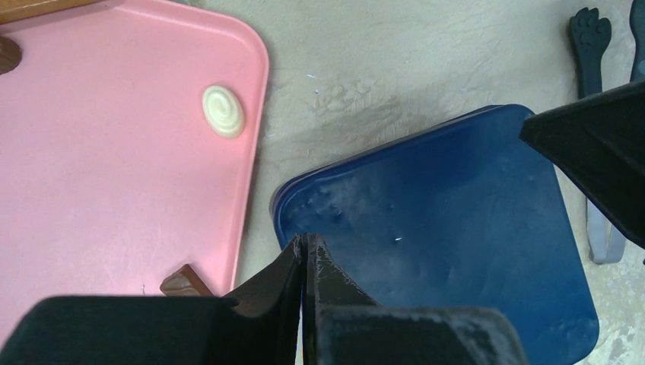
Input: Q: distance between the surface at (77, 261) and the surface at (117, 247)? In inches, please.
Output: 1.0 inches
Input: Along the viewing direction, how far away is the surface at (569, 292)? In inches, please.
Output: 8.5 inches
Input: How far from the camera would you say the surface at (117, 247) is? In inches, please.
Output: 8.6 inches
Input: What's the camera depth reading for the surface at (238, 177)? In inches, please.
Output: 9.3 inches
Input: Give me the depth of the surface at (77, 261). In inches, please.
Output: 8.4 inches
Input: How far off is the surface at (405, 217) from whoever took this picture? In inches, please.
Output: 7.6 inches
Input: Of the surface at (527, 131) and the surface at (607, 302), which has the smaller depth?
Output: the surface at (527, 131)
